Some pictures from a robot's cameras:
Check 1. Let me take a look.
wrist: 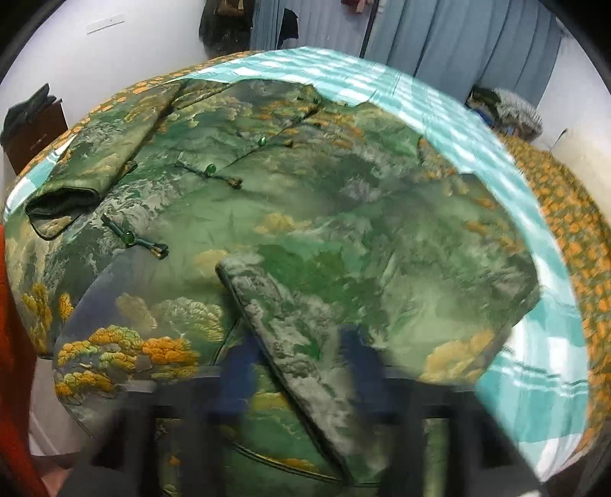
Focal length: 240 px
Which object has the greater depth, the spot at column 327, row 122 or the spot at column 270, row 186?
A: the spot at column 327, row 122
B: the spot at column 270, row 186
A

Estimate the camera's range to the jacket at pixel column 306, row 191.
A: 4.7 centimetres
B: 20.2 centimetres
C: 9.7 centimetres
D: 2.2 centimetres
B

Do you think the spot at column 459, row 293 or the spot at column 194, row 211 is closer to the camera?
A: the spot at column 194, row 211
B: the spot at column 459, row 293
B

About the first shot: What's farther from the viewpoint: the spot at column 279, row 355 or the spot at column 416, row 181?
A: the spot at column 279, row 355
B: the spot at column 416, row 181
B

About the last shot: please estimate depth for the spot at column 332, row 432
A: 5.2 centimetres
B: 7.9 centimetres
B

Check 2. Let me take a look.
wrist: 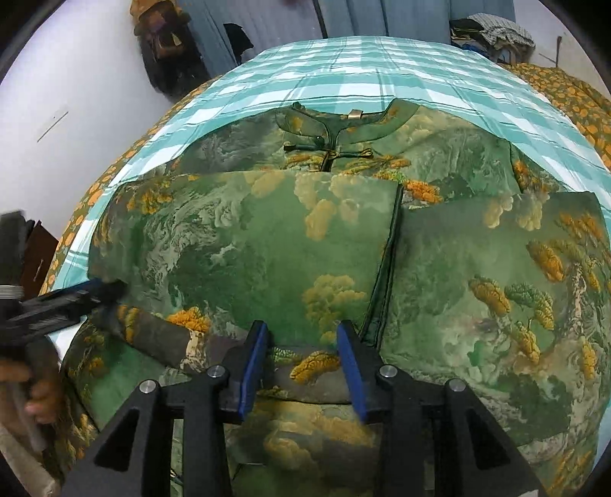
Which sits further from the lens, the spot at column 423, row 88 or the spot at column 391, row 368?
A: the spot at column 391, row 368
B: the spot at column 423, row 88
B

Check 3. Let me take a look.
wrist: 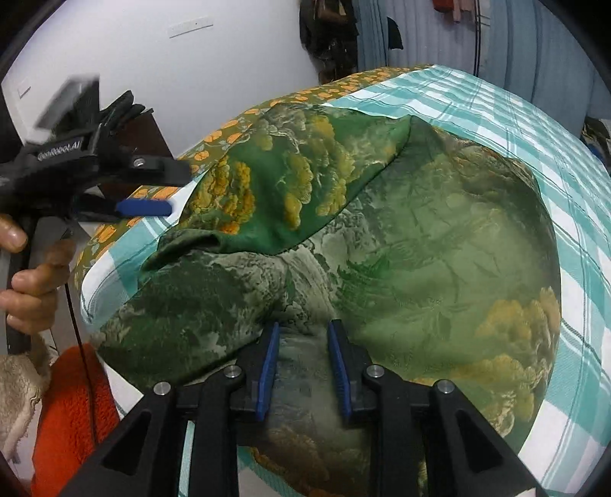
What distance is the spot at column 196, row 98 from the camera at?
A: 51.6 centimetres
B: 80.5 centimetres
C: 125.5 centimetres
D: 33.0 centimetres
C

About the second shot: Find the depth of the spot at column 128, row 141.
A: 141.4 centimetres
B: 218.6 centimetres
A

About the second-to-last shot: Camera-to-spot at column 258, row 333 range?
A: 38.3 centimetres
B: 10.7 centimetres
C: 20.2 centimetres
B

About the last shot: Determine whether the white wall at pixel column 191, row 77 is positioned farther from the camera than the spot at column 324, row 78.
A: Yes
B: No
B

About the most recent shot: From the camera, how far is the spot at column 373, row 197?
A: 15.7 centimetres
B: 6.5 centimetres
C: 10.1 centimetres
A

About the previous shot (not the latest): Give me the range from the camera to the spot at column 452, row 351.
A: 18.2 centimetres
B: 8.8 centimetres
B

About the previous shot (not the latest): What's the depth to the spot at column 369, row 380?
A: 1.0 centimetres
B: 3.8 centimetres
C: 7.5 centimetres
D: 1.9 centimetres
C

